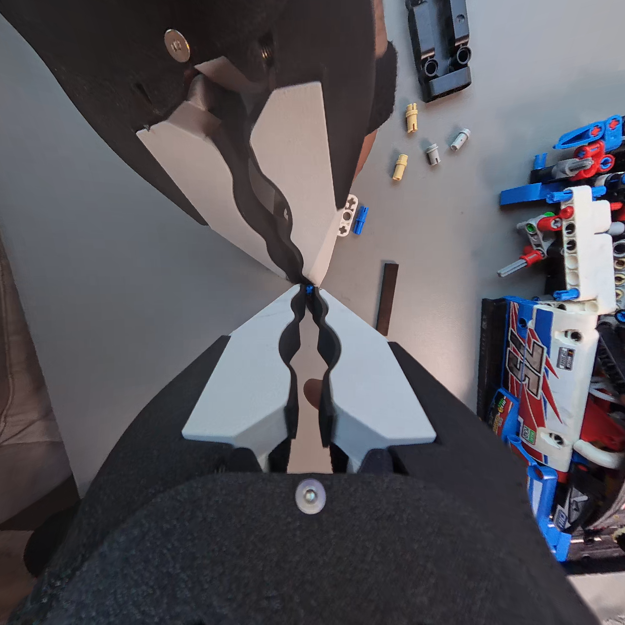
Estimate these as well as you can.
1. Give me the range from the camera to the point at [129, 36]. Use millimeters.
63
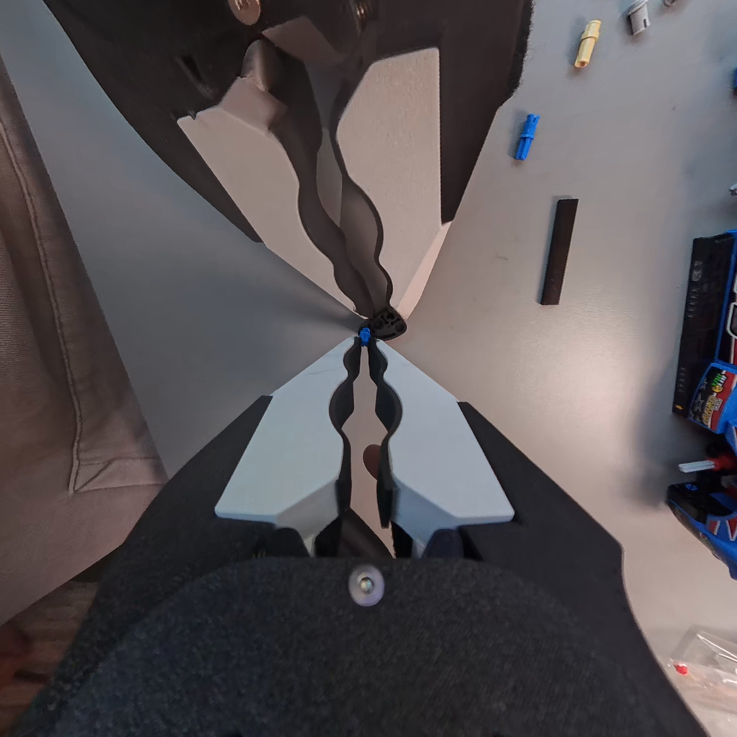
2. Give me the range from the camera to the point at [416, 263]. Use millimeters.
108
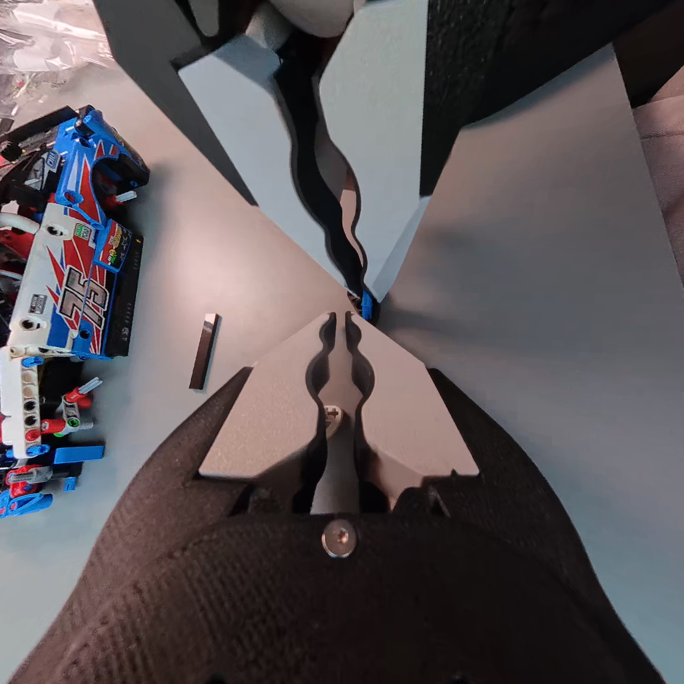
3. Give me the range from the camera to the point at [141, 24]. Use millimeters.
68
